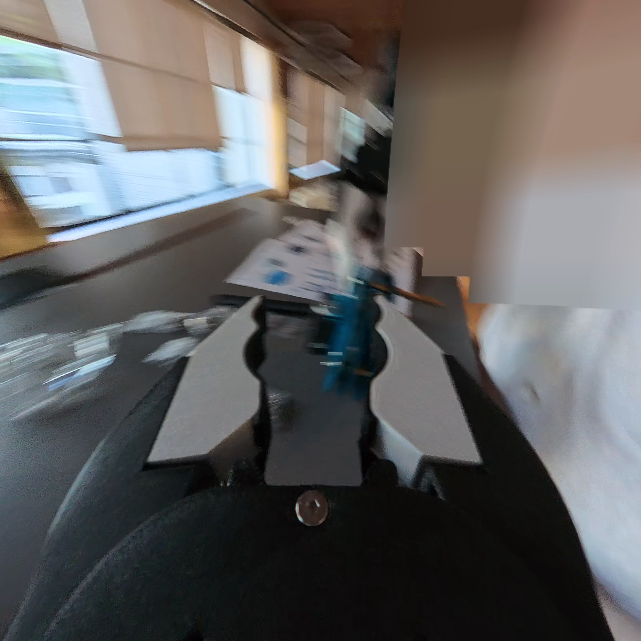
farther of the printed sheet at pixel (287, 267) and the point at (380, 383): the printed sheet at pixel (287, 267)
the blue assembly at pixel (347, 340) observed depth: 21 centimetres
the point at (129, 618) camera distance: 4 centimetres
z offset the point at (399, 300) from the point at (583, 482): 24 centimetres
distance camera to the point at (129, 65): 308 centimetres
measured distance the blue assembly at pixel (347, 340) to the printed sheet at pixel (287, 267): 32 centimetres
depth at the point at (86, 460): 20 centimetres
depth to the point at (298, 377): 29 centimetres
